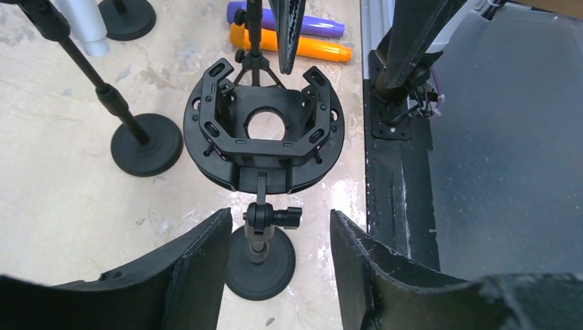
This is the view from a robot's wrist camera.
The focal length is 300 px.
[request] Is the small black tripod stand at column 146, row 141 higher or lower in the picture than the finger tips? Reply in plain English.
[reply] In the picture, the small black tripod stand at column 146, row 141 appears higher than the finger tips.
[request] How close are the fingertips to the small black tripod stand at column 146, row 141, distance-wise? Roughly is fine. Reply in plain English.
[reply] About 394 mm from the small black tripod stand at column 146, row 141.
